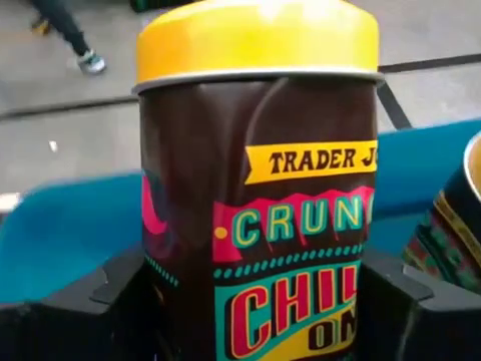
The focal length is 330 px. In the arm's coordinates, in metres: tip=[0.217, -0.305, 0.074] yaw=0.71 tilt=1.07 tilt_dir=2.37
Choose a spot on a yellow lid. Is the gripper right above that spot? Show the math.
Yellow lid: at (259, 40)
Going straight down, the gripper lands at: (247, 236)
Gap right in the image ≈ 0.007 m
Gap up in the image ≈ -0.001 m
Image right, in the arm's axes = (cos(yaw), sin(yaw)) = (cos(0.71), sin(0.71)) = (0.758, 0.652)
Image up, in the arm's axes = (-sin(yaw), cos(yaw)) = (-0.652, 0.758)
Move = gap right · image right + gap up · image up = 0.007 · (0.758, 0.652) + (-0.001) · (-0.652, 0.758) = (0.006, 0.004) m
Goal = tip + move = (0.217, -0.305) + (0.006, 0.004) = (0.223, -0.301) m
Distance to move = √(0.006² + 0.004²) = 0.007 m
Lined up (within 0.02 m)? 0.007 < 0.02, so yes
